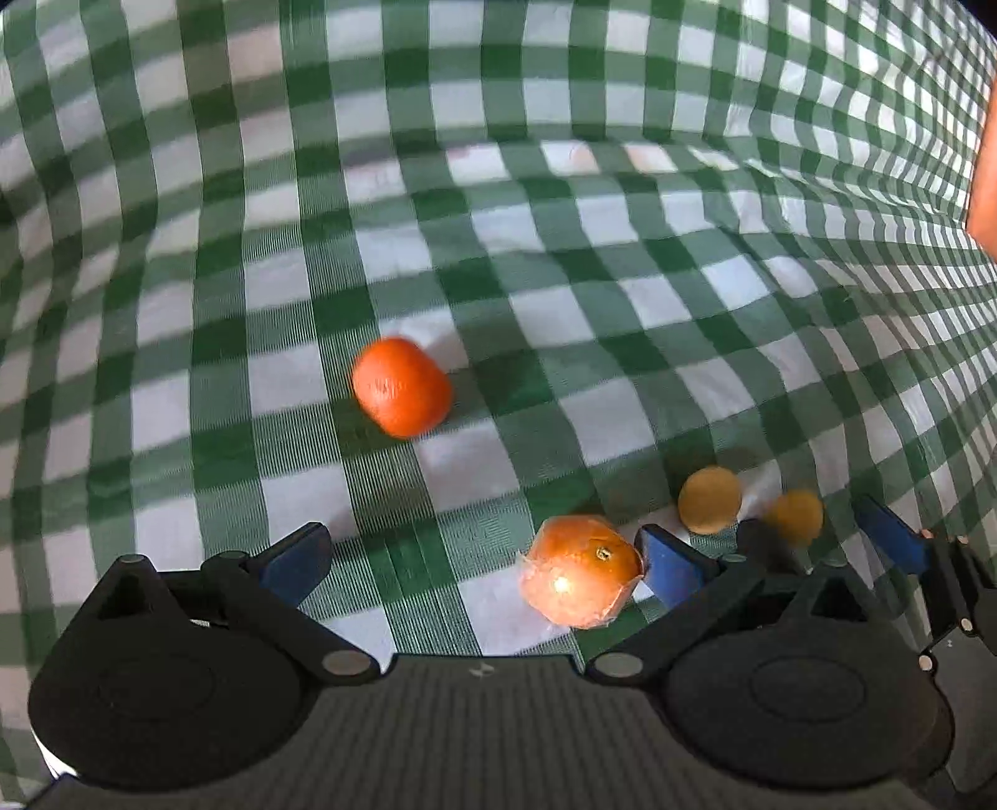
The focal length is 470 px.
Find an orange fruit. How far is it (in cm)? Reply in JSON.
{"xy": [399, 386], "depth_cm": 15.0}
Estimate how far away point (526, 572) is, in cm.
14.7
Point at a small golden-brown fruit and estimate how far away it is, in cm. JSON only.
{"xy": [711, 493], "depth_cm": 15.7}
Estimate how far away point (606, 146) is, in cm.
26.3
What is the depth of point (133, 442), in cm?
15.4
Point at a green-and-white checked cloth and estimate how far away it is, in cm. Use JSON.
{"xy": [673, 237], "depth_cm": 23.8}
